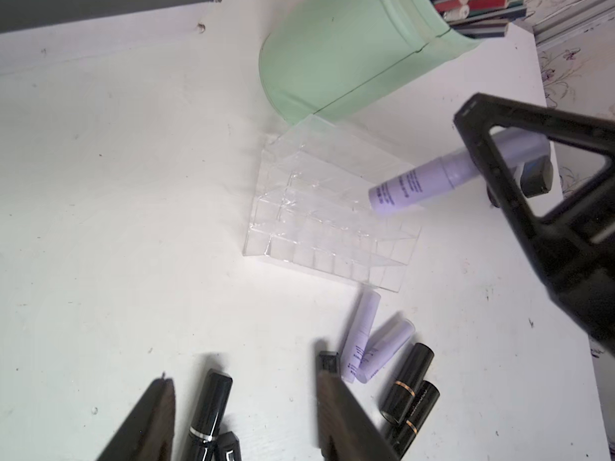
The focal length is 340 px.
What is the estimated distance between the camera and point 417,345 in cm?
38.4

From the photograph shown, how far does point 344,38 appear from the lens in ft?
0.746

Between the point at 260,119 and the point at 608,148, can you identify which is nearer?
the point at 608,148

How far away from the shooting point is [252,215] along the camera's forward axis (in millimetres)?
286

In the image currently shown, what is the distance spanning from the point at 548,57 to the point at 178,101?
2.648 ft

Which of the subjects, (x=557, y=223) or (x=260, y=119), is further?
(x=260, y=119)

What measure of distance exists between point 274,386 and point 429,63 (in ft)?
0.827

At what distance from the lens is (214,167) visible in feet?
0.879

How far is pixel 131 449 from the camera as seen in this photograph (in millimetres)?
66

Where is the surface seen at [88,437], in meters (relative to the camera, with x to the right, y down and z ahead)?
(-0.139, 0.123, 0.203)

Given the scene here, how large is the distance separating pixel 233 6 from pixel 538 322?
22.28 inches

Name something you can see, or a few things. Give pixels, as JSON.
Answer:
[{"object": "clear organizer", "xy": [325, 218]}]

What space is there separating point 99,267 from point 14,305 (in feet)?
0.166

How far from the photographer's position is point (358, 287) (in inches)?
13.99

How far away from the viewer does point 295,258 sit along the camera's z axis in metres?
0.310

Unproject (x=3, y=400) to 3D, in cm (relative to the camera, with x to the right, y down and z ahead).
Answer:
(-17.7, 9.3, 17.6)

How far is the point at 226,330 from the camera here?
10.40 inches

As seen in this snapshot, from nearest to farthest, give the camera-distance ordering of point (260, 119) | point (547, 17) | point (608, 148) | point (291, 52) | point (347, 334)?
1. point (608, 148)
2. point (291, 52)
3. point (260, 119)
4. point (347, 334)
5. point (547, 17)
